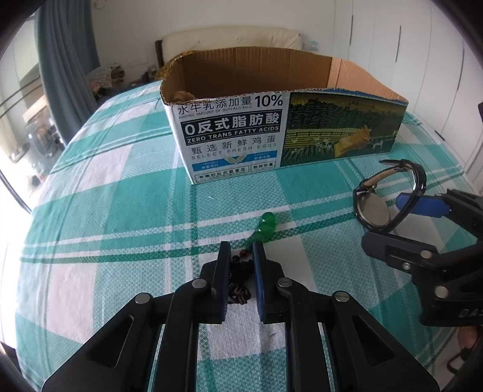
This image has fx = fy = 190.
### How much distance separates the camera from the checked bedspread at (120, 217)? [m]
0.15 m.

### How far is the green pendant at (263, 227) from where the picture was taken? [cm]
13 cm.

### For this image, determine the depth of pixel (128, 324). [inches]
2 in.

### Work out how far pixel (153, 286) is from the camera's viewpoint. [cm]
11 cm.

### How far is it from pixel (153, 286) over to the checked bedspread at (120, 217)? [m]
0.08 m.

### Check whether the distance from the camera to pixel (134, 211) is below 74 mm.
No.

